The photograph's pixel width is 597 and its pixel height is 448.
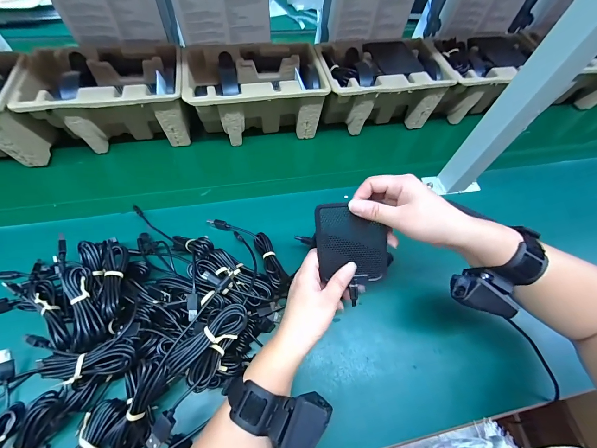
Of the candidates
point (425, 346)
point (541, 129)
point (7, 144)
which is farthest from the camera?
point (541, 129)

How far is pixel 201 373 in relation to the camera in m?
0.261

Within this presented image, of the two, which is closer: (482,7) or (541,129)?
(482,7)

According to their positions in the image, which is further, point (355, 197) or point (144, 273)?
point (144, 273)

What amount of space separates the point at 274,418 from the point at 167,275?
216 mm

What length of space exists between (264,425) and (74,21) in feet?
2.064

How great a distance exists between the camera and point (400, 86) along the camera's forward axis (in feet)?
1.504

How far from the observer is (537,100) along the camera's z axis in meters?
0.325

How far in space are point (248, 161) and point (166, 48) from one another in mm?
232

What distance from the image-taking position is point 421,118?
54.4 centimetres

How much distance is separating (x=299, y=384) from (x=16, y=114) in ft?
1.735

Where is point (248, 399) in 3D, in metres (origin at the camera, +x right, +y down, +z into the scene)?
(-0.045, 0.159, 0.252)

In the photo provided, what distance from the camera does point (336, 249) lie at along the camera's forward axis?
326 mm

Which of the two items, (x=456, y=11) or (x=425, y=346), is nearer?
(x=425, y=346)

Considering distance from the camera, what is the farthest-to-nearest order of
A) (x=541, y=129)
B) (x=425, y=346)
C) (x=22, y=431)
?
(x=541, y=129)
(x=425, y=346)
(x=22, y=431)

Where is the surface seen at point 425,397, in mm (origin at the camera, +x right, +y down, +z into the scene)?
(154, 209, 334)

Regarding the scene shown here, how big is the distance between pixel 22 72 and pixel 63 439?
485 mm

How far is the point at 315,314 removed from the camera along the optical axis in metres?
0.286

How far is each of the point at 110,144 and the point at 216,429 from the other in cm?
48.3

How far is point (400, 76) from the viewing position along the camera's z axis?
0.465 meters

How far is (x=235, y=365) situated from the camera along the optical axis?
28.8 centimetres

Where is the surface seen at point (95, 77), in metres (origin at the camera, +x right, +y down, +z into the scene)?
(-0.327, -0.236, 0.446)

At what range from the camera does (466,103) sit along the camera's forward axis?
53.9 centimetres
